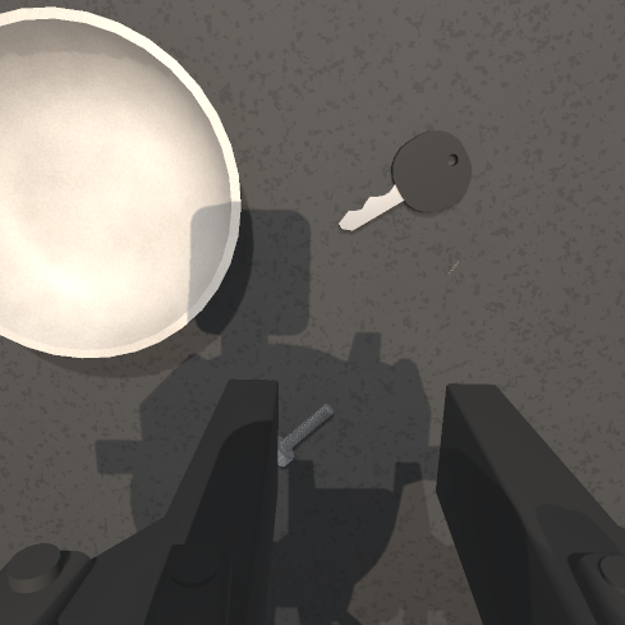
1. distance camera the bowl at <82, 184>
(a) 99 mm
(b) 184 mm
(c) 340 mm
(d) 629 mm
(b) 184 mm
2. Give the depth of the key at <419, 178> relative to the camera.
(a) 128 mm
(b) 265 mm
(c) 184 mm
(c) 184 mm
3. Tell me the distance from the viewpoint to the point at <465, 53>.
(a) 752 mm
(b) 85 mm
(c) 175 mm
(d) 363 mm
(c) 175 mm
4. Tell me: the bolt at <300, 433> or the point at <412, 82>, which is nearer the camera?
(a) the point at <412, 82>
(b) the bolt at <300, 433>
(a) the point at <412, 82>
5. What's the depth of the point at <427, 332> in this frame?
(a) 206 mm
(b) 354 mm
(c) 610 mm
(a) 206 mm
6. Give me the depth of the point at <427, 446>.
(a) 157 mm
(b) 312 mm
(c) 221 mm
(c) 221 mm
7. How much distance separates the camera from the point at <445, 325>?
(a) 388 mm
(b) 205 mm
(b) 205 mm
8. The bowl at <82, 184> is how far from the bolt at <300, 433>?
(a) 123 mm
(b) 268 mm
(a) 123 mm
